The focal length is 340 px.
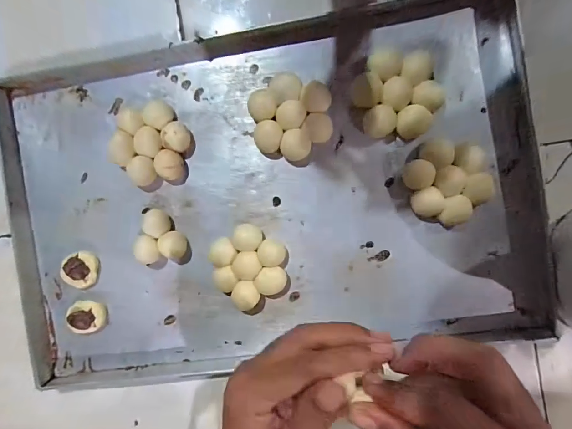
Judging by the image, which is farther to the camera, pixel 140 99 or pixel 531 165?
pixel 140 99

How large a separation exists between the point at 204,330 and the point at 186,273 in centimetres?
8.4

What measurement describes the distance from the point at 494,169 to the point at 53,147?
61.8cm

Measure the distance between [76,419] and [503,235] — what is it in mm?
715

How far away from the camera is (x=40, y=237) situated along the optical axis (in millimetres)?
510

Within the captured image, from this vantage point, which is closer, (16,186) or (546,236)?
(546,236)

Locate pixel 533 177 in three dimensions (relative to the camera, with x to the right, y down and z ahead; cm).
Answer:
(30.2, -4.5, 41.5)

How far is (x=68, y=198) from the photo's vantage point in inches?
19.84

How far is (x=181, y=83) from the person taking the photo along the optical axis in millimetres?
483

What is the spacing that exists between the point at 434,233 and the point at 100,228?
46.7 centimetres

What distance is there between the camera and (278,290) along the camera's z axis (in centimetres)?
46.0

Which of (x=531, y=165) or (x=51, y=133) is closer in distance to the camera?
(x=531, y=165)

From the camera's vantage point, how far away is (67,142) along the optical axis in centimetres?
50.8

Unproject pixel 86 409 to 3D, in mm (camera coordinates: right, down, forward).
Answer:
(-337, 330, 577)

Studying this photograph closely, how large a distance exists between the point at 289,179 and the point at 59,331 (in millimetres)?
412

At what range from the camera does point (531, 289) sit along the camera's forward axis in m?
0.43

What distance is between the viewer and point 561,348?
44.1cm

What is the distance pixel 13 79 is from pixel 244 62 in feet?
1.06

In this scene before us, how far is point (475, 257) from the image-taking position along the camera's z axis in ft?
1.45

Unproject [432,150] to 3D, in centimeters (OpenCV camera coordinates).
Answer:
(19.1, -8.3, 44.3)

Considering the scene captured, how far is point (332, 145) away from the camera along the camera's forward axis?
461 millimetres
